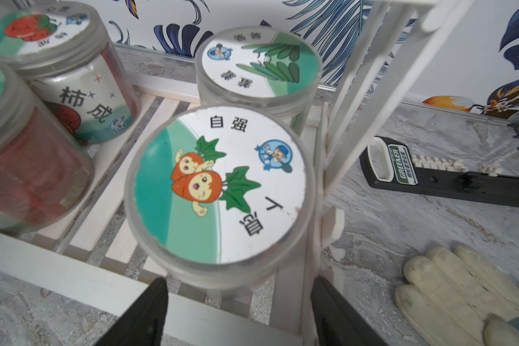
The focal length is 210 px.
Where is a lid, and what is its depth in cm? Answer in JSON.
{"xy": [220, 192], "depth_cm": 9.6}
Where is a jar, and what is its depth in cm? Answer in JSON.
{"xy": [51, 41], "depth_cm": 15.0}
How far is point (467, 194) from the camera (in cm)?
32.3
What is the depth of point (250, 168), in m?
0.103
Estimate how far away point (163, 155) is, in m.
0.108
